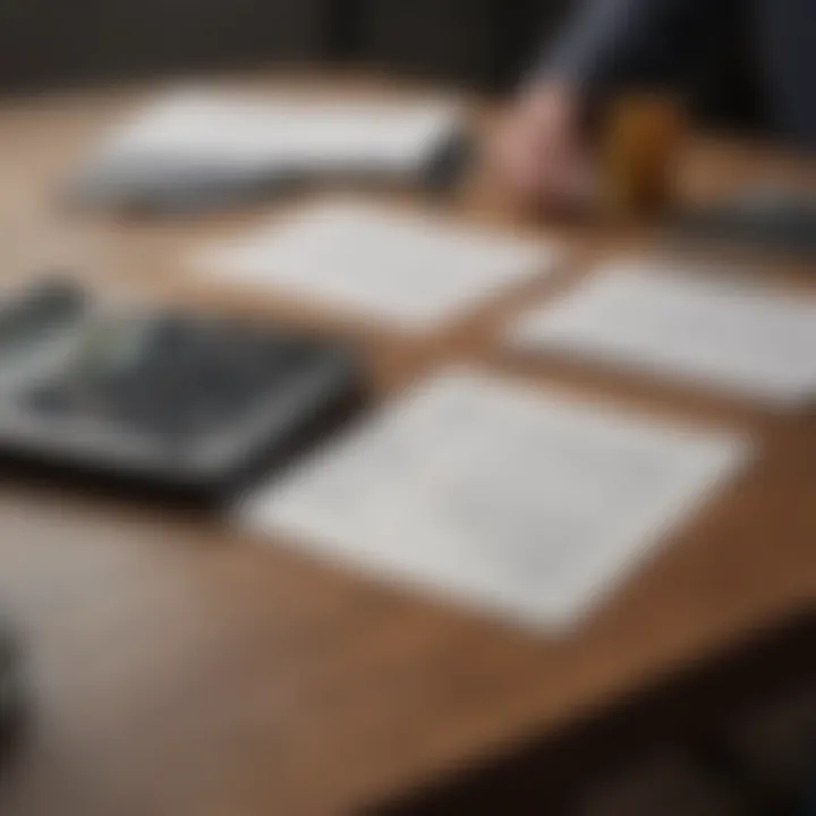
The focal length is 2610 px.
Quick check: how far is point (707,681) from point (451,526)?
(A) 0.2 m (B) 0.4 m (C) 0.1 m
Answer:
A
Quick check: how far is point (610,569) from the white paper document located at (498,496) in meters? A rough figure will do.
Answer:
0.1 m
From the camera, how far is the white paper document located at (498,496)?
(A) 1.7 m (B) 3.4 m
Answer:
A
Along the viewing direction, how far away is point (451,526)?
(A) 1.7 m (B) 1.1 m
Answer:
A
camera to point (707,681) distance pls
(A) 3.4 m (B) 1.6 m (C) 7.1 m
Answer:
B
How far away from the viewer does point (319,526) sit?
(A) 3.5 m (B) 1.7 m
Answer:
B
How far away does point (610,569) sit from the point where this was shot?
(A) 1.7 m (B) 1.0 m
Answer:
A
